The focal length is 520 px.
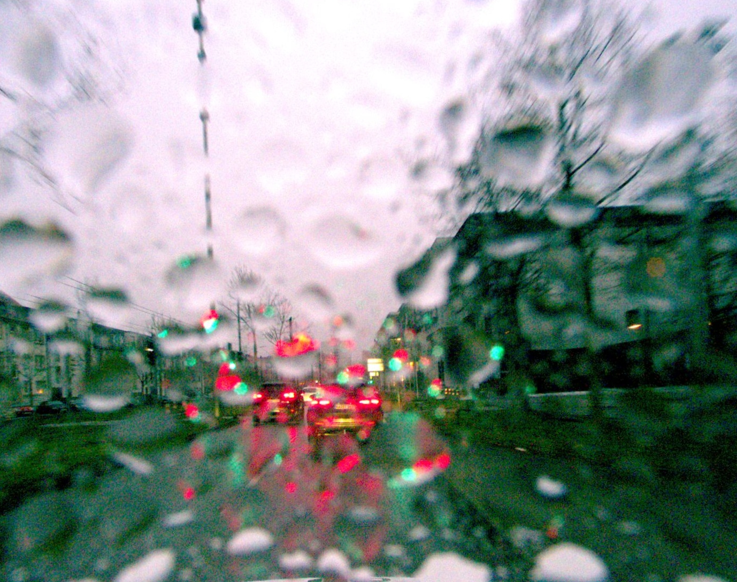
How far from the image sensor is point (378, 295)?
220 feet

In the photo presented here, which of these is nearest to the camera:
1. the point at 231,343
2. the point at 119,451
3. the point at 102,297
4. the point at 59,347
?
the point at 119,451

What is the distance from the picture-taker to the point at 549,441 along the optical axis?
9913 millimetres

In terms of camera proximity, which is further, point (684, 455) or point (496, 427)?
point (496, 427)

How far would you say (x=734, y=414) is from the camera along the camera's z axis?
14.6 metres

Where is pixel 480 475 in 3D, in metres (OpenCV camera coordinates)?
(1.68, 2.78, 7.65)

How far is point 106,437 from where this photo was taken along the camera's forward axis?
13.5 m

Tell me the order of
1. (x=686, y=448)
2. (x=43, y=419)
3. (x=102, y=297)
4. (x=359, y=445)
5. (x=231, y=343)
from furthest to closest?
(x=102, y=297) → (x=43, y=419) → (x=231, y=343) → (x=359, y=445) → (x=686, y=448)

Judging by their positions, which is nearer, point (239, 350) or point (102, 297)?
point (239, 350)

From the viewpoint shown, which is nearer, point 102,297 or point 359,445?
point 359,445

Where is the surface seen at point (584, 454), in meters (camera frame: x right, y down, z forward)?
(3.58, 2.70, 8.52)

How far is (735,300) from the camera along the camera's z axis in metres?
17.7

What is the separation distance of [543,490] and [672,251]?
28.2ft

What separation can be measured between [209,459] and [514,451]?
20.1 ft

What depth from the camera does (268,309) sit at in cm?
3355

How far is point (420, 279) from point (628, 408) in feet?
29.4

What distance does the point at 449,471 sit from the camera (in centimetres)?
818

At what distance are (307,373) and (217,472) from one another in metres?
3.72

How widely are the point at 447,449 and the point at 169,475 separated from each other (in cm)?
558

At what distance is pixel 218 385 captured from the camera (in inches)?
831

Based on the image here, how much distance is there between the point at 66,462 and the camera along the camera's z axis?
8704 millimetres

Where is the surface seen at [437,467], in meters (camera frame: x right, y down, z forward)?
(1.19, 3.02, 8.71)

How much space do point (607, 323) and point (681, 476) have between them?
50659 mm
